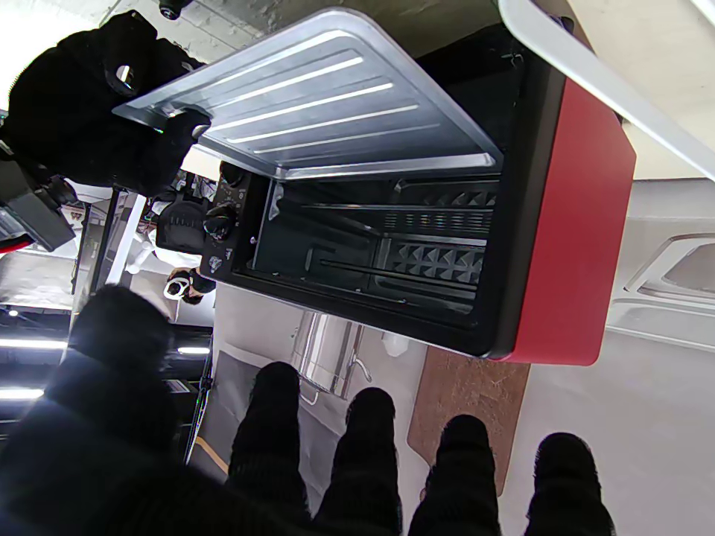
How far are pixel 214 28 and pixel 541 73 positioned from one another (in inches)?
9.63

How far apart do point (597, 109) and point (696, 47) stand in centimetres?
6.0

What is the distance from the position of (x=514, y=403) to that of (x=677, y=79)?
0.366 meters

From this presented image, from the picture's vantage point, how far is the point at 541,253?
0.197 meters

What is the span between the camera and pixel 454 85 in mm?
260

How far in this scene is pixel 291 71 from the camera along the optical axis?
19.5 centimetres

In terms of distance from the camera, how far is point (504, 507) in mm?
472

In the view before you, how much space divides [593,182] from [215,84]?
0.225 meters

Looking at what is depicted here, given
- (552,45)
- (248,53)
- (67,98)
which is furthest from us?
(67,98)

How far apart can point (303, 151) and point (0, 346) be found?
4386 millimetres

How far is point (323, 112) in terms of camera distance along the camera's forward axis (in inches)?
9.31

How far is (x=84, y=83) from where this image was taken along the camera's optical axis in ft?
0.868

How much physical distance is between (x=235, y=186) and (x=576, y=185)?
28.5 cm

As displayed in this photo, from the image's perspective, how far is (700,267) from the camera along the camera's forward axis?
0.372 meters

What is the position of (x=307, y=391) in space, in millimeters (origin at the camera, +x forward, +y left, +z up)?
(746, 91, -227)

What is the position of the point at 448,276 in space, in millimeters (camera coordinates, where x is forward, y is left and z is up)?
(399, -91, -9)

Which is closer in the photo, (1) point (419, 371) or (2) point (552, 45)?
(2) point (552, 45)

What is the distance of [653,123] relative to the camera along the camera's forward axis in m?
0.133

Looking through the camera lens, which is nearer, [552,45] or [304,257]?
[552,45]

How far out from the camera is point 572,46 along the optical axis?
0.108m

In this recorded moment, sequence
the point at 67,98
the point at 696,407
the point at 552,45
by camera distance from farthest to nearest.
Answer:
the point at 696,407 > the point at 67,98 > the point at 552,45

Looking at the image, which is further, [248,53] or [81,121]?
[81,121]

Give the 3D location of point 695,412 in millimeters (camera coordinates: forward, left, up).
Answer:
(364, -319, -136)
